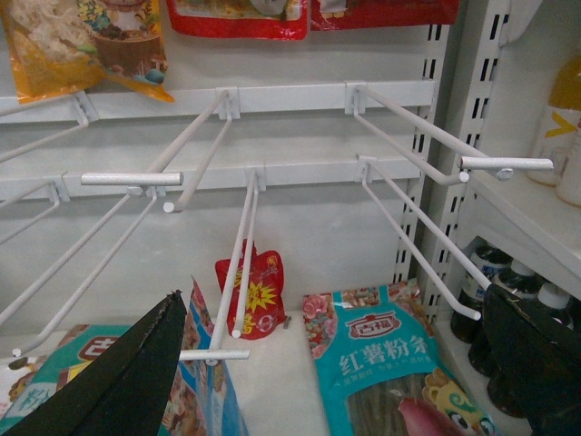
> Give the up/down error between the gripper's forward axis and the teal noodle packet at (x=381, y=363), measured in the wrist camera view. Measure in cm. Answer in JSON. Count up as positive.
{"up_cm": -33.2}
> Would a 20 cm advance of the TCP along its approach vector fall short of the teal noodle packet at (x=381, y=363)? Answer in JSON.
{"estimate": true}
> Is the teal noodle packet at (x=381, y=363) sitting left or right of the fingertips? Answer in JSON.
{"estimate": "right"}
